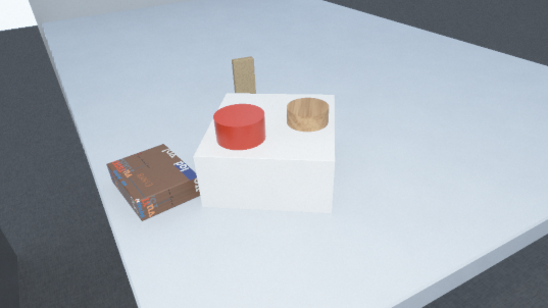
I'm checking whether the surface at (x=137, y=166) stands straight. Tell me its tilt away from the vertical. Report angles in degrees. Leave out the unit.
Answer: 90
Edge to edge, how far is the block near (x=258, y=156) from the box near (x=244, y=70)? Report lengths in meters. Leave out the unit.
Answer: 0.11
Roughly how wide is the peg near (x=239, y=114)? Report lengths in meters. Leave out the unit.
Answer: 0.05
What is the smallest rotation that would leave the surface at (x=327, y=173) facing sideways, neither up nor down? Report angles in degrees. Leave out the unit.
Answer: 0
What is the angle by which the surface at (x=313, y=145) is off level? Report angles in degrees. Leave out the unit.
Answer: 0
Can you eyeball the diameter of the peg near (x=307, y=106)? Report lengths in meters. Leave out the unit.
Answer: 0.04
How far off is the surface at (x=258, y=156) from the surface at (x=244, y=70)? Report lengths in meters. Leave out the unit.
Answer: 0.26
